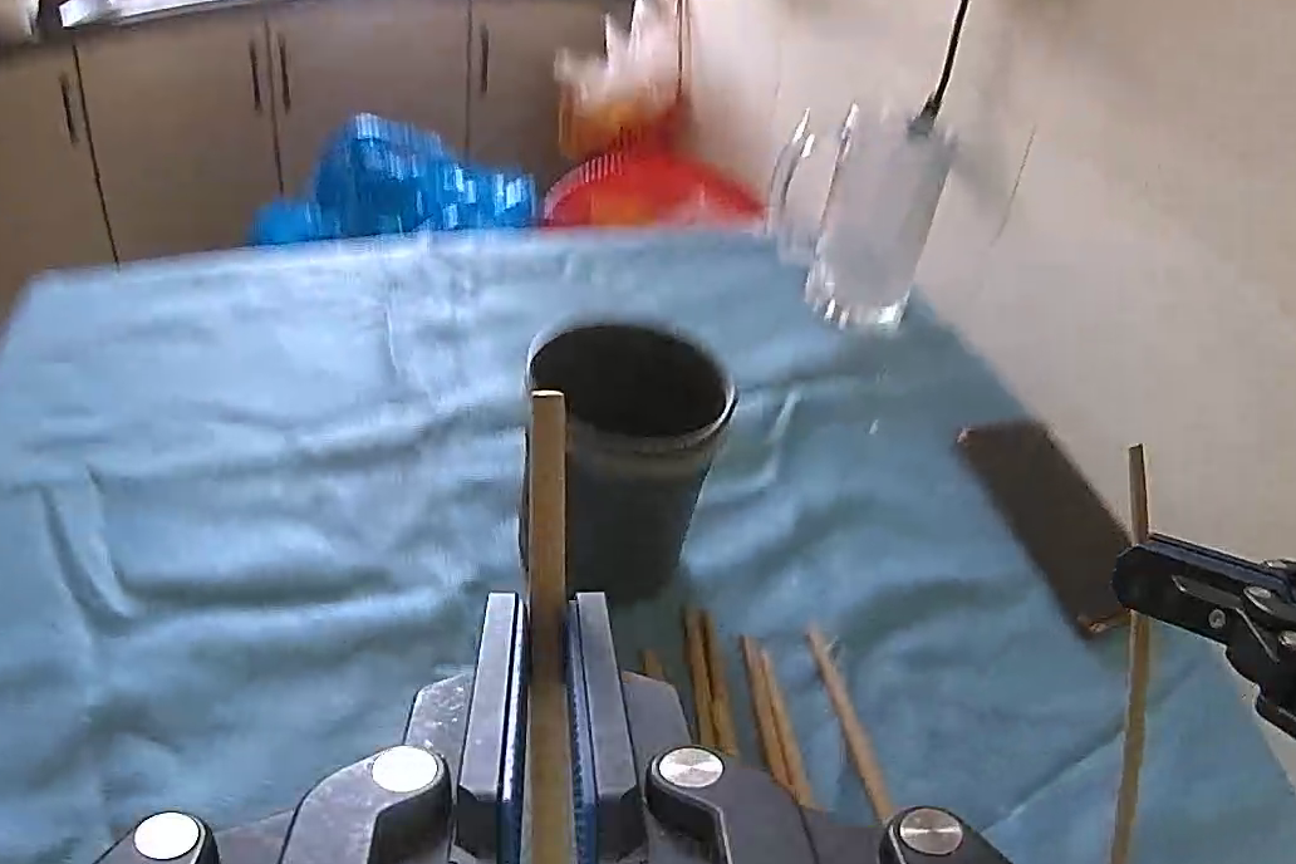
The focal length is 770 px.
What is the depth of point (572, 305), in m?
0.519
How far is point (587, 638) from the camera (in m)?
0.108
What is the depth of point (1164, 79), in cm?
40.4
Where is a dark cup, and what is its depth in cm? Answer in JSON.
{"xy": [627, 476], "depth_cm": 27.8}
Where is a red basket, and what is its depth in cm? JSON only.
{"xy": [643, 194], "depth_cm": 98.9}
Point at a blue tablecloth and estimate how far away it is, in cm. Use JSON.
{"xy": [202, 485], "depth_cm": 36.6}
